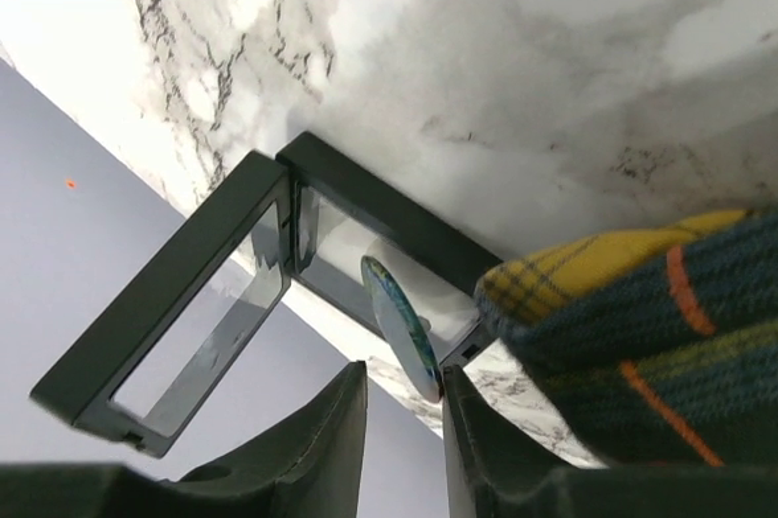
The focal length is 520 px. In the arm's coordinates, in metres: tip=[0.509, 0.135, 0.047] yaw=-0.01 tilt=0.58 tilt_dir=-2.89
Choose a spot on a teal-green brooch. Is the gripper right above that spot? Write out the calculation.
Teal-green brooch: pixel (401, 327)
Where the gripper would land: (431, 330)
Error right in the image ≈ -0.004 m
Error up in the image ≈ 0.013 m
Image right, in the arm's axes = (cos(yaw), sin(yaw)) = (cos(-0.01), sin(-0.01)) = (1.000, -0.010)
Image up, in the arm's axes = (-sin(yaw), cos(yaw)) = (0.010, 1.000)
Move = error right × image right + error up × image up = -0.004 × (1.000, -0.010) + 0.013 × (0.010, 1.000) = (-0.004, 0.013) m
New position = tip + move = (0.509, 0.135) + (-0.004, 0.013) = (0.505, 0.148) m
Length of the move = √((-0.004)² + 0.013²) = 0.014 m
Lined up (within 0.02 m)? 0.014 < 0.02, so yes
